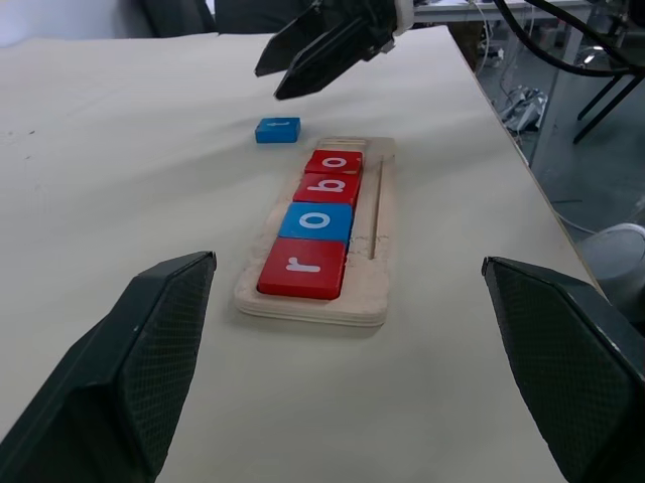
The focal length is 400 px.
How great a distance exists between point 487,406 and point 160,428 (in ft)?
0.266

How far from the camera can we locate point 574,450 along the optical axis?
0.066 m

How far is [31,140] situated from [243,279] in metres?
0.282

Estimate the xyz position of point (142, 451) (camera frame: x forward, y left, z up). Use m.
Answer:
(0.062, 0.028, -0.032)

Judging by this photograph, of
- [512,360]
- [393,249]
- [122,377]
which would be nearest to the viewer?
[122,377]

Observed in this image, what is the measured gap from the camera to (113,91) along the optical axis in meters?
0.420

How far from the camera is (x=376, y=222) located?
0.178 m

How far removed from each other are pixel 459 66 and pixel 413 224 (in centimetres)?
30.5

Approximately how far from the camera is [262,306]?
14.1 cm

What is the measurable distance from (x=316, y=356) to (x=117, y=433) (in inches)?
3.08

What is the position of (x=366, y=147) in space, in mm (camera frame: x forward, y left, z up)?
(246, -29, 62)

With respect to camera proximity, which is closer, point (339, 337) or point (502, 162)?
point (339, 337)

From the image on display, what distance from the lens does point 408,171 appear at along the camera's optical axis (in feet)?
0.783

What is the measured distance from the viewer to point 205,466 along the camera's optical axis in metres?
0.091

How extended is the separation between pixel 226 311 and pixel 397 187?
0.123 m

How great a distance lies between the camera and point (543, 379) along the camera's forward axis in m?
0.075

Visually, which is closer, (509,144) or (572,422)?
(572,422)

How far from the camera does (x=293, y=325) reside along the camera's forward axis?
0.142 meters

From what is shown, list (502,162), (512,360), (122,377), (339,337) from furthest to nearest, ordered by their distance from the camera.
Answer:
(502,162) > (339,337) > (512,360) > (122,377)

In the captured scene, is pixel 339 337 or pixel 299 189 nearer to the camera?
pixel 339 337

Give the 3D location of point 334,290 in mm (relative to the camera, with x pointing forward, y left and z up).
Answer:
(139, -5, -15)

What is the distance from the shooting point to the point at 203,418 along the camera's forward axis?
102 mm
